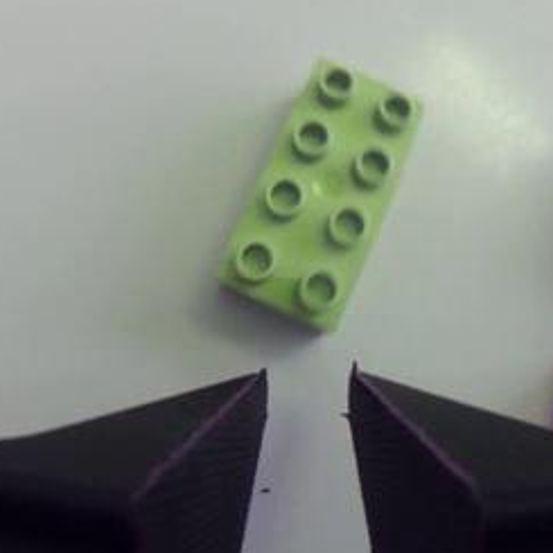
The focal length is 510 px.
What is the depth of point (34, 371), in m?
0.128
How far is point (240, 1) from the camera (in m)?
0.147
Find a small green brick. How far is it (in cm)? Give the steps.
Position in the image: (314, 211)
Edges: (265, 166), (382, 220)
Size in pixels = √((382 − 265)² + (220 − 166)²) = 129 px
Actual size ≈ 3.1 cm
Depth = focal length × actual size / size in pixels = 510 × 3.1 / 129 = 12.3 cm
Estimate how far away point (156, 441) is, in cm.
6.3
